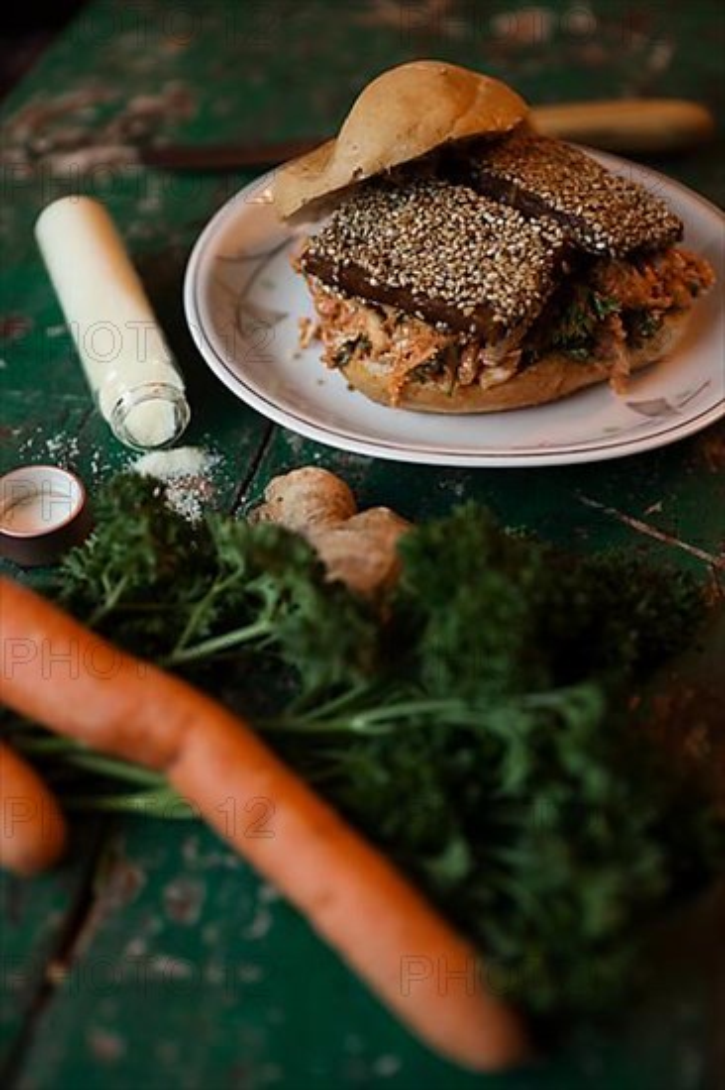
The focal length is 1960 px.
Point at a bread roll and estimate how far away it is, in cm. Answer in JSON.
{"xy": [397, 131], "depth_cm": 57.7}
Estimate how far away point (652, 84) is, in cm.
77.5
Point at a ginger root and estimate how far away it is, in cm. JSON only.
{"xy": [337, 528], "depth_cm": 52.7}
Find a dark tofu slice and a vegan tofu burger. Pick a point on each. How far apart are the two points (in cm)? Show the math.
Dark tofu slice: pixel (440, 256), depth ≈ 57.4 cm
Vegan tofu burger: pixel (480, 252), depth ≈ 57.4 cm
Offset across the image ≈ 1.2 cm
Depth offset = 57.4 − 57.4 = 0.0 cm
Distance = √(offset across the image² + depth offset²) = √(1.2² + 0.0²) = 1.2 cm
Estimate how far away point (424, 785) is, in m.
0.450
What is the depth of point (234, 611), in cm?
50.8
